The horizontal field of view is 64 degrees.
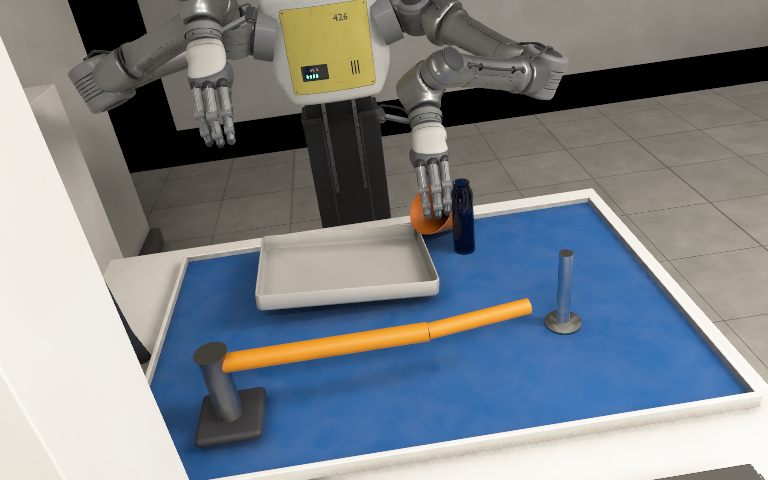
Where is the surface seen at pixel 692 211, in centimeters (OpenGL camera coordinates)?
(143.0, 13.2, -286.4)

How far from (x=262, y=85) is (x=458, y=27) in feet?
10.80

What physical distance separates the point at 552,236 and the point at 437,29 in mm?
629

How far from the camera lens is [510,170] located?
3.43 meters

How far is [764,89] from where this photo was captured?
4024mm

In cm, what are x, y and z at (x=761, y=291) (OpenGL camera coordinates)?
(142.5, -19.4, -233.1)

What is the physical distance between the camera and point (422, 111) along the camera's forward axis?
1.16 meters

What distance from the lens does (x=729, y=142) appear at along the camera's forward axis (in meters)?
3.43

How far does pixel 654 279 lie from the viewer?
1021 mm

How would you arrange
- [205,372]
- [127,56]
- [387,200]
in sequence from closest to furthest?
1. [205,372]
2. [127,56]
3. [387,200]

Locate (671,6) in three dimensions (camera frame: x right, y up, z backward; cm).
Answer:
(210.8, 171.2, -452.8)

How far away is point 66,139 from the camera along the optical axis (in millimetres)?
1581

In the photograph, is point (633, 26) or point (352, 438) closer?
point (352, 438)

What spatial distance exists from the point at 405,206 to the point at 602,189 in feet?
3.29

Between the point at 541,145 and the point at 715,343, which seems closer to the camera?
the point at 715,343

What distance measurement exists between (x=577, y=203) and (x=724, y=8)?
4.26 metres

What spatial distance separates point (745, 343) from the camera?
6.928 ft

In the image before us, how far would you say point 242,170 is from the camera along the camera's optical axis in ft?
12.63

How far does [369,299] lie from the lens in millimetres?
1009

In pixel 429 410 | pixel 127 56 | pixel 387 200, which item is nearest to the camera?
pixel 429 410

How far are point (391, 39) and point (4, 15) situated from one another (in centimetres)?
137.8

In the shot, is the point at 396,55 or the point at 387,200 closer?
the point at 387,200

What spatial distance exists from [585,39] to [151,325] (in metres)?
4.31
